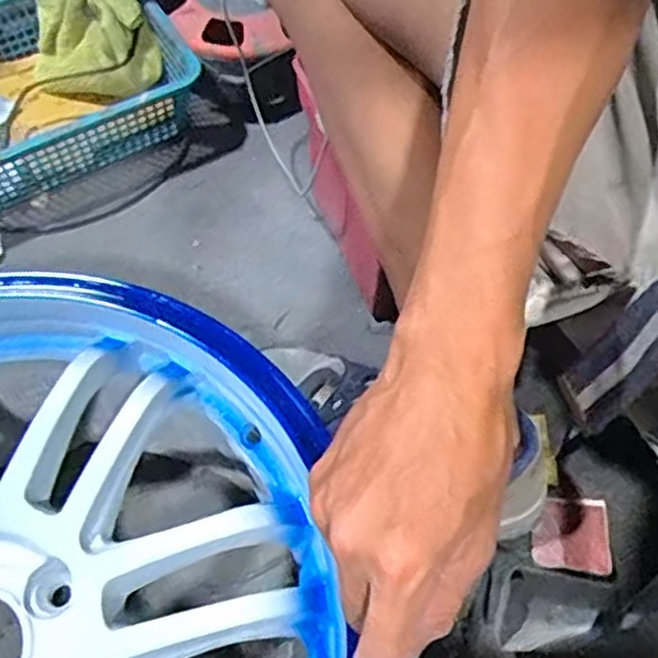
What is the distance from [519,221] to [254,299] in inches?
15.98

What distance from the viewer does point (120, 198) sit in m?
0.725

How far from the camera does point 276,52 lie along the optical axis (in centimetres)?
73.1

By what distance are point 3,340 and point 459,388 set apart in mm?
319

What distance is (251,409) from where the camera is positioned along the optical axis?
447mm

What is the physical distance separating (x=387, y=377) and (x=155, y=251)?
0.436 meters

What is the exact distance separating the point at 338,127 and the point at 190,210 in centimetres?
30.2

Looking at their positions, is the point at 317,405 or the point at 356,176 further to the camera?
the point at 317,405

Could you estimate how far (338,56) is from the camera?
1.378 feet

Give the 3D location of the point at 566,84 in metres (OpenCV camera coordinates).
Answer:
(0.104, -0.107, 0.311)

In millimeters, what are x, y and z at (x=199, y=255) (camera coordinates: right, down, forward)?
(-126, -72, 702)

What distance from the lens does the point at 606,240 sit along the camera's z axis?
0.379 metres

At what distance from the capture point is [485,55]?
0.321 metres

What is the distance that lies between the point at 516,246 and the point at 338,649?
0.730 feet

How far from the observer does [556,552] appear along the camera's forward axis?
0.557m

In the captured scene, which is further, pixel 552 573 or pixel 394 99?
pixel 552 573

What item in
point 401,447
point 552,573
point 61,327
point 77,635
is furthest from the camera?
point 552,573

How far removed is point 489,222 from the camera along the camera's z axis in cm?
30.9

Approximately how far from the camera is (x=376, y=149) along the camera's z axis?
17.78 inches

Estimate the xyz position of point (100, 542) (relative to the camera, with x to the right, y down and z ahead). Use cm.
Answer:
(-12.7, 11.9, 40.3)

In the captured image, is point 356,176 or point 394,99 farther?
point 356,176

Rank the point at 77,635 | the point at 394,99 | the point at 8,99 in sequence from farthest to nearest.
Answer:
1. the point at 8,99
2. the point at 394,99
3. the point at 77,635

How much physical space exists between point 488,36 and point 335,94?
138 millimetres
